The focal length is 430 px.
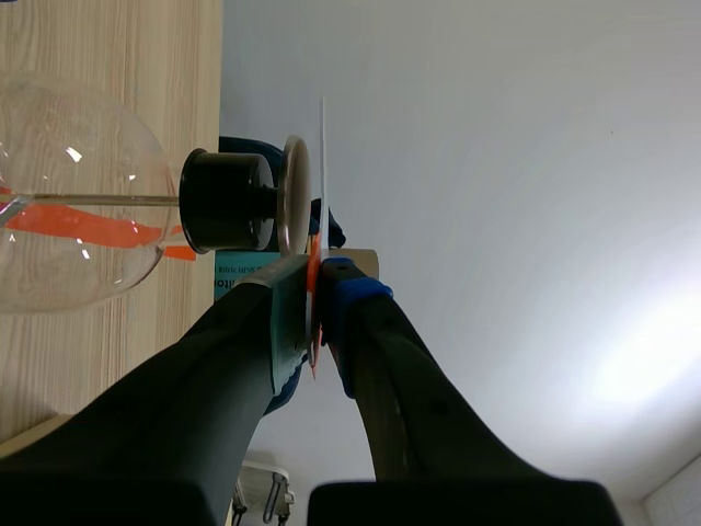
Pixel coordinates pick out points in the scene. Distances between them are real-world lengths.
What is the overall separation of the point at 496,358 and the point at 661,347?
1.716ft

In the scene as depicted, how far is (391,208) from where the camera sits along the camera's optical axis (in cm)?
107.6

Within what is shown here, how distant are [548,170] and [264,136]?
0.656 m

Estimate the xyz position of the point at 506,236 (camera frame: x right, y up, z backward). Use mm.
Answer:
(390, 63, -1120)

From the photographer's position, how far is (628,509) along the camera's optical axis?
7.206 ft

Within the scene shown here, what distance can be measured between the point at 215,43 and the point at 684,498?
2.564m

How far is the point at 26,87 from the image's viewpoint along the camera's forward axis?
0.223 metres

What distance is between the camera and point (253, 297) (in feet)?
0.312

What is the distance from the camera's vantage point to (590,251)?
3.742ft

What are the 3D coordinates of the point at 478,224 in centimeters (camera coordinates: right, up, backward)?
(30.8, 9.3, -109.6)

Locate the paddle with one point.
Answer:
(323,164)

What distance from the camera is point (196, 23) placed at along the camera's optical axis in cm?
44.3

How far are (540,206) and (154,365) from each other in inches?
43.68

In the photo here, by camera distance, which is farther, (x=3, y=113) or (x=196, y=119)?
(x=196, y=119)

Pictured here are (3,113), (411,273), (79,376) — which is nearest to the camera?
(3,113)

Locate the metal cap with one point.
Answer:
[294, 197]

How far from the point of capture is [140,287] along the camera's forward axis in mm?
344

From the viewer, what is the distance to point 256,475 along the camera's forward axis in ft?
6.598

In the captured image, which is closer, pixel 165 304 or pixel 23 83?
pixel 23 83
